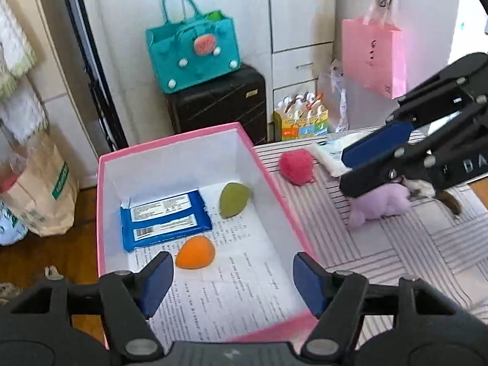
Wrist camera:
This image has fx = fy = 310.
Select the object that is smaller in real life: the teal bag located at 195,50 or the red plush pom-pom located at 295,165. the red plush pom-pom
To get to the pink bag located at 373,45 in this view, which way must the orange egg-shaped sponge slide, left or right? right
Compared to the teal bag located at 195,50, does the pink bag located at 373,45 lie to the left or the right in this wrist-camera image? right
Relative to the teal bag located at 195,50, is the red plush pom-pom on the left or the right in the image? right
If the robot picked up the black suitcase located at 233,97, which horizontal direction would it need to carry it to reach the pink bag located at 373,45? right
